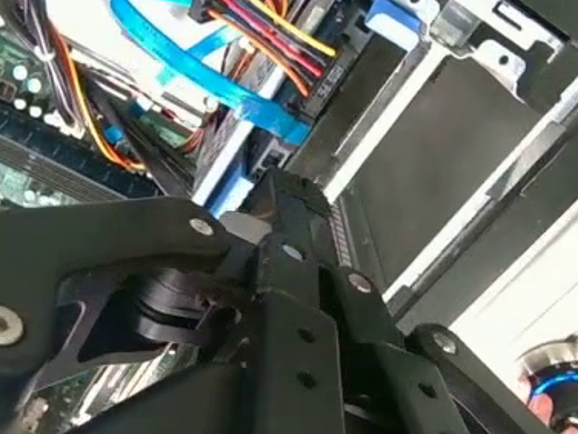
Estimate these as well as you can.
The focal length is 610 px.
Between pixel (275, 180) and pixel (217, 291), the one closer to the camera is pixel (217, 291).
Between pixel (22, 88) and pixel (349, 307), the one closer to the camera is pixel (349, 307).
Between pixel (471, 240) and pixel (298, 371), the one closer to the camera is pixel (298, 371).
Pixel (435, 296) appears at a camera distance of 22.6 cm.
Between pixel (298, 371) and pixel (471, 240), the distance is 14.8 cm.
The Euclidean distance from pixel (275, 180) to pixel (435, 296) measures 9.8 cm.
